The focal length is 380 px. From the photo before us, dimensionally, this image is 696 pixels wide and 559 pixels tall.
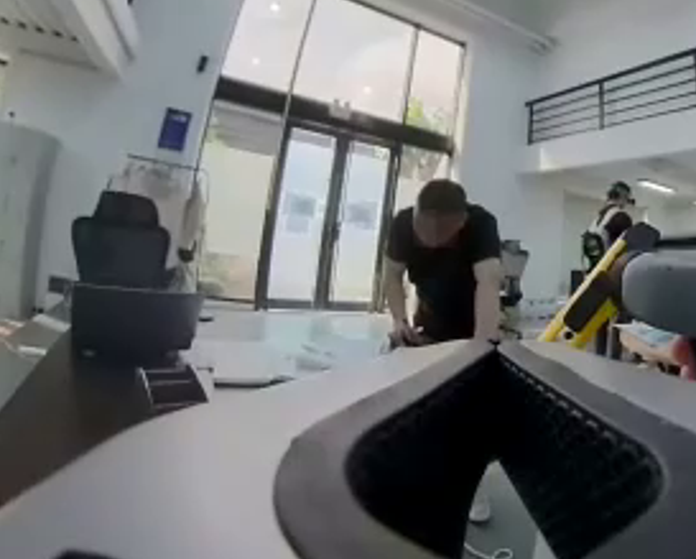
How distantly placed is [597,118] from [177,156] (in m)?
5.42

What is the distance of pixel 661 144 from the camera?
10.836 ft

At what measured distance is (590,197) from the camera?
6.20 meters

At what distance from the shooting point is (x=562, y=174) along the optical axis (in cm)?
517.8

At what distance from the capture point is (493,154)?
5516 millimetres

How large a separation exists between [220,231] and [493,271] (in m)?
3.99

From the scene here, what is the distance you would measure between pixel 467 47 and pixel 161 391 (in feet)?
20.35

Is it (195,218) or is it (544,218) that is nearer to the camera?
(195,218)

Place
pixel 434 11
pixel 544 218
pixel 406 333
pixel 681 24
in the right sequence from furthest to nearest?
pixel 544 218, pixel 434 11, pixel 681 24, pixel 406 333

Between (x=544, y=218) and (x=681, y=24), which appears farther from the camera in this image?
(x=544, y=218)

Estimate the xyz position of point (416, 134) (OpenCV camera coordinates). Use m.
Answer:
(0.930, -2.091, 5.312)

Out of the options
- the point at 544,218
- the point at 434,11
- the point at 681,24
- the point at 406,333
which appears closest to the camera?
the point at 406,333

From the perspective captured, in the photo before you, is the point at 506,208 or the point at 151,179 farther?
the point at 506,208

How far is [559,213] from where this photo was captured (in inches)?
238.90

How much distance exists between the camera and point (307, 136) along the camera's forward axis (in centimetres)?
489.5

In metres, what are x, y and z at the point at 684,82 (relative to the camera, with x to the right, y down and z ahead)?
(3.822, -2.102, 2.879)

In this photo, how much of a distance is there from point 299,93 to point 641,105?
4533 mm

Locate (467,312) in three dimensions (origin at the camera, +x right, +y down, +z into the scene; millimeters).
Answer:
(464, 146, 1529)

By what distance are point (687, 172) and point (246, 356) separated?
20.258 ft

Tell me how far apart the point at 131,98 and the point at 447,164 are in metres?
4.27

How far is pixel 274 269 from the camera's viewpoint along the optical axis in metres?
5.05

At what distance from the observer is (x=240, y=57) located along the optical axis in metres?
4.41

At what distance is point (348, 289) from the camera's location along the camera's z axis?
17.695ft
